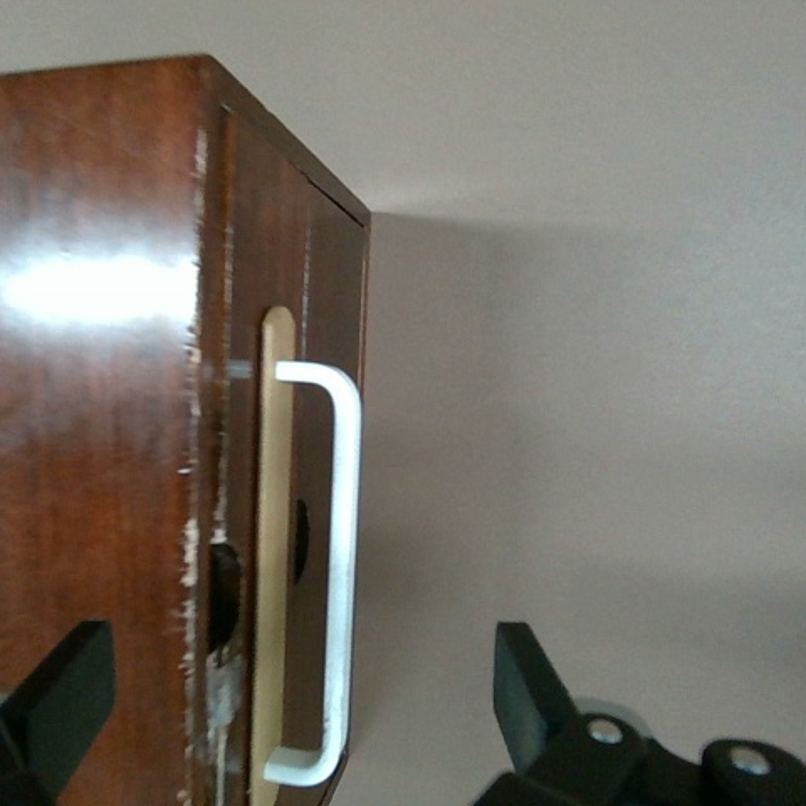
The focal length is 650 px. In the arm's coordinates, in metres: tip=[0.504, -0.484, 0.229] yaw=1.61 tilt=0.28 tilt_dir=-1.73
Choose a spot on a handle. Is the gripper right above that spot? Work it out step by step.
Handle: pixel (296, 768)
Going straight down, the gripper lands at: (435, 497)
Offset right in the picture ~ -0.031 m
Offset up in the picture ~ -0.077 m
Picture right, in the arm's axes = (cos(yaw), sin(yaw)) = (cos(1.61), sin(1.61)) = (-0.039, 0.999)
Picture up, in the arm's axes = (-sin(yaw), cos(yaw)) = (-0.999, -0.039)
Move = offset right * picture right + offset up * picture up = -0.031 * (-0.039, 0.999) + (-0.077) * (-0.999, -0.039) = (0.078, -0.028) m
Target = tip + move = (0.504, -0.484) + (0.078, -0.028) = (0.582, -0.512) m
Distance to move = sqrt(0.078**2 + (-0.028)**2) = 0.083 m
Lined up (within 0.02 m)? 0.083 >= 0.02, so no
